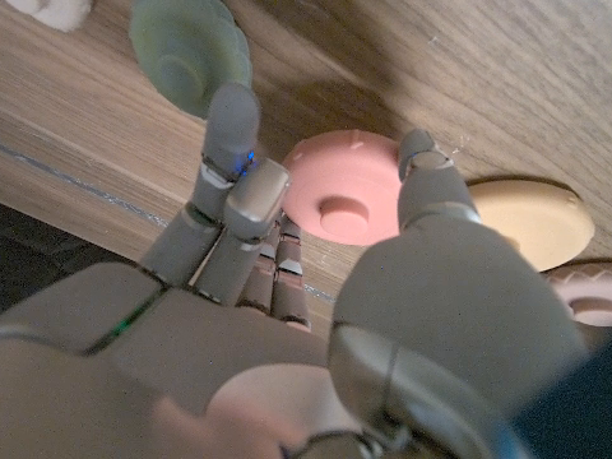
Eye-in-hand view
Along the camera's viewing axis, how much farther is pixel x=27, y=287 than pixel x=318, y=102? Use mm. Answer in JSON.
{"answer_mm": 283}
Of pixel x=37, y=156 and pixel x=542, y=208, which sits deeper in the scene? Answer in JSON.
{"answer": "pixel x=37, y=156"}
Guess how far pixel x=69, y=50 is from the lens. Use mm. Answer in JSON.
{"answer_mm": 173}
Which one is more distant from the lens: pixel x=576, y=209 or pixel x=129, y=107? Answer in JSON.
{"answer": "pixel x=129, y=107"}
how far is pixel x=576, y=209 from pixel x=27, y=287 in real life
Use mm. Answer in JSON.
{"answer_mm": 697}
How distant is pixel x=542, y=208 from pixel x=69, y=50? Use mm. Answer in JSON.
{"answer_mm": 297}
